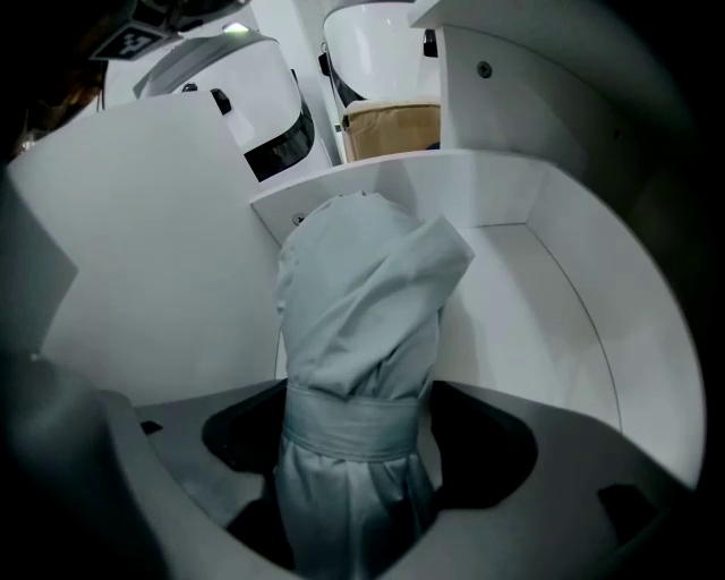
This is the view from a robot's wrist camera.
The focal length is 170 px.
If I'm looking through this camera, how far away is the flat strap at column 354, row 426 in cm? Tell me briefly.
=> Close to 7.4 centimeters.
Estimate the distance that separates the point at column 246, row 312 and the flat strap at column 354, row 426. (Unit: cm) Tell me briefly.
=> The distance is about 10.1 centimeters.
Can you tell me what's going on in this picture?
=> A bundle of pale grey fabric with a band around it sits between dark gripper parts, in front of a white open compartment with rounded white objects behind it.
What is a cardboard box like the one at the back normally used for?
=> Packing, storing or shipping things
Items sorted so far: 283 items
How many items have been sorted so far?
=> So far, 283 items have been sorted.
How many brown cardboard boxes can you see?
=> One
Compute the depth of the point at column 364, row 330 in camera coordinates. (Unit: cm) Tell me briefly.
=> Maybe 8.3 centimeters.
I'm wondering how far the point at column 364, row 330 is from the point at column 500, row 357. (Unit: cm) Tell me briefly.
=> ~10.2 centimeters
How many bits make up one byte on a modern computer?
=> Eight bits
